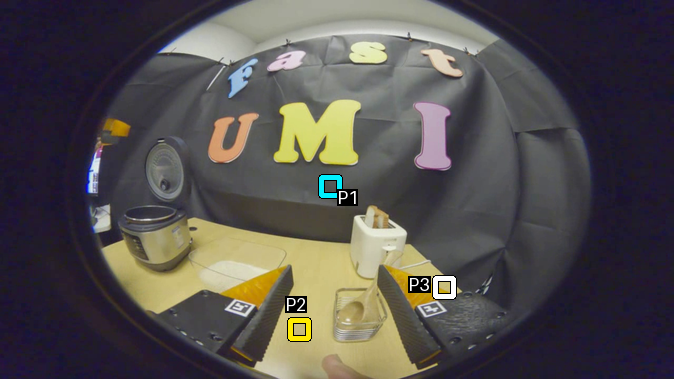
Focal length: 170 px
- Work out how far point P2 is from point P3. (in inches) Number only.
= 15.3
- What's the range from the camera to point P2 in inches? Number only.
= 9.3
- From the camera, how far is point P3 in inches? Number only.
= 13.8
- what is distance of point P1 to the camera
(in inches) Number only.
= 25.5
